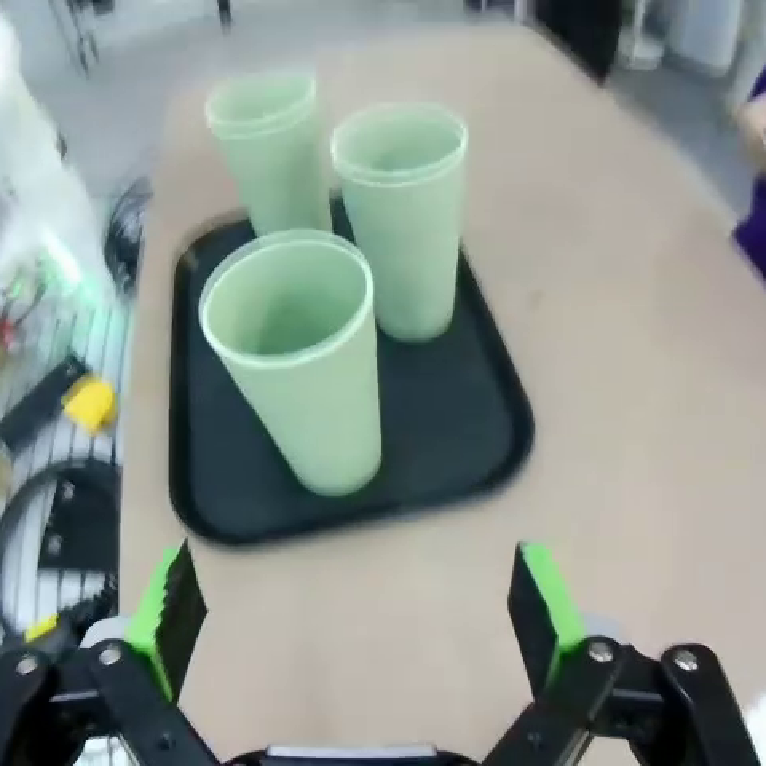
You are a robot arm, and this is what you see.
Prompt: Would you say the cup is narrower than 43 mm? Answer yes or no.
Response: no

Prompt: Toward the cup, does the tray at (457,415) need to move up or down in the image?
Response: up

